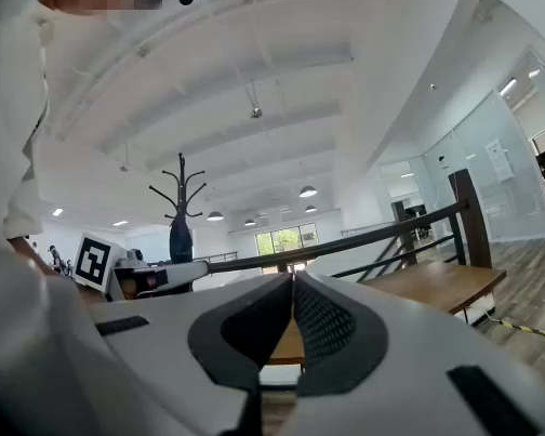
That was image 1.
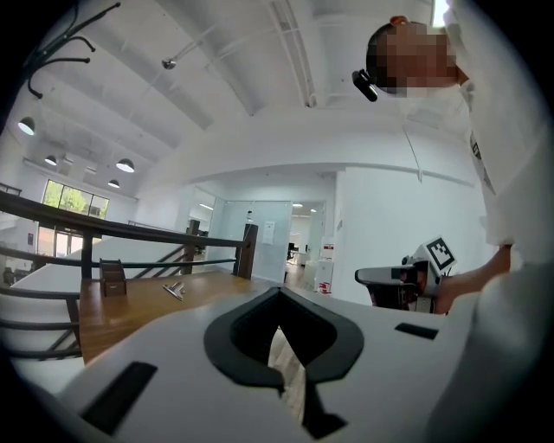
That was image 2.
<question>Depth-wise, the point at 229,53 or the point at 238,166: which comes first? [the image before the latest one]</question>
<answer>The point at 229,53 is closer to the camera.</answer>
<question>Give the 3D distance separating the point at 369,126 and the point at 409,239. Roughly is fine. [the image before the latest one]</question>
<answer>I get 2.0 metres.</answer>
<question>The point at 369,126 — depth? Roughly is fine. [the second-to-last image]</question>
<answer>The depth is 2.1 metres.</answer>
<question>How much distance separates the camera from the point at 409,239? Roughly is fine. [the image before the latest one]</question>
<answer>About 2.1 metres from the camera.</answer>
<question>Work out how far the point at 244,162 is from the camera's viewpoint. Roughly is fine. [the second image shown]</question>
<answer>Depth: 2.0 metres.</answer>
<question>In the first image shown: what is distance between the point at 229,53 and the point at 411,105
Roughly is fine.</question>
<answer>~2.5 metres</answer>
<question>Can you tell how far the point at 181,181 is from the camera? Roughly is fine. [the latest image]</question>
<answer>Approximately 2.6 metres.</answer>
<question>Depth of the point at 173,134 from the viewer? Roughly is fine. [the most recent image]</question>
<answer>Roughly 2.7 metres.</answer>
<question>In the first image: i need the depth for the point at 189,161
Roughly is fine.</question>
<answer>About 4.1 metres.</answer>
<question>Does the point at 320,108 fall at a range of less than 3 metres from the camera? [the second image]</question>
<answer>Yes</answer>
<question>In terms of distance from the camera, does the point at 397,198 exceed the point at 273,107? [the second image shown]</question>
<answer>No</answer>
